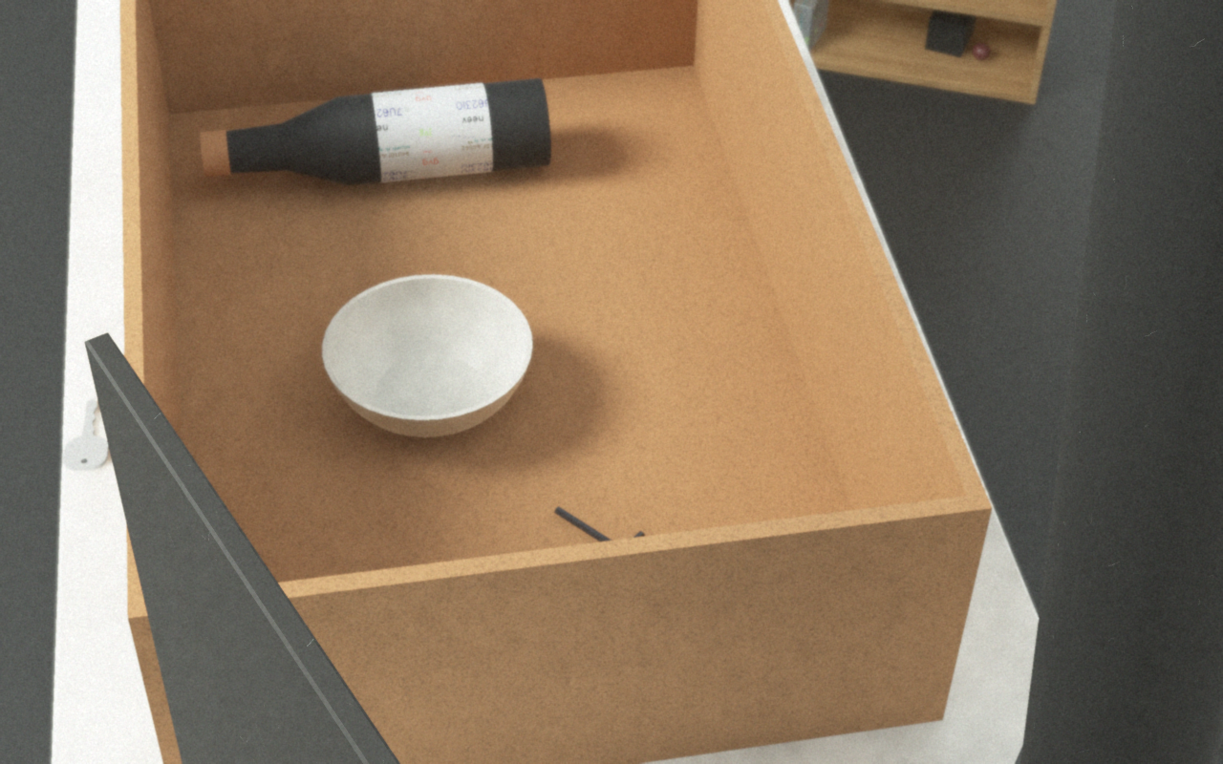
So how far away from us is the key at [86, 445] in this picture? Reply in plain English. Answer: 1.18 m or so.
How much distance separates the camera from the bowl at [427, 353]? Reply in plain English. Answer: 1.23 m from the camera.
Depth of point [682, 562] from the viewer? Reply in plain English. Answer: I'd say 0.92 m.
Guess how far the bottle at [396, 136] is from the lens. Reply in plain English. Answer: The camera is 1.32 m from the bottle at [396, 136].
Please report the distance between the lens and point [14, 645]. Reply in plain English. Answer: Looks like 2.12 m.
